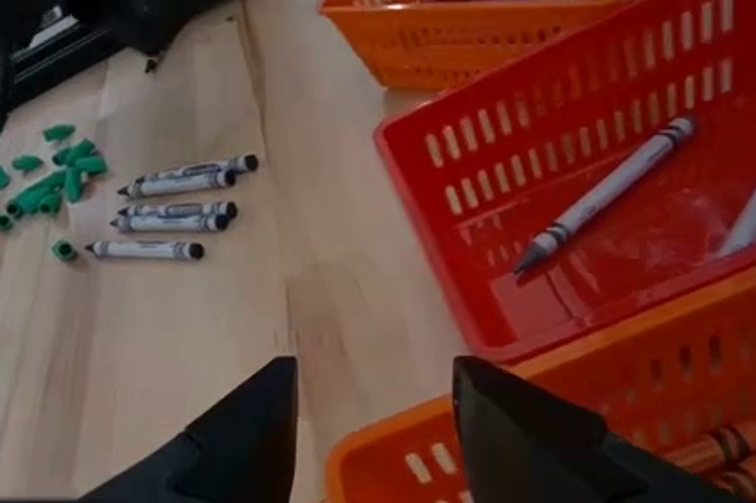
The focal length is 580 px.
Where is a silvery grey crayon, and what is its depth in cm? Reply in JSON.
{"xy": [676, 133], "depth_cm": 21.6}
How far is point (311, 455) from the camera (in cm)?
21.2
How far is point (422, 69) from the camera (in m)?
0.30
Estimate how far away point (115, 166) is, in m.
0.41
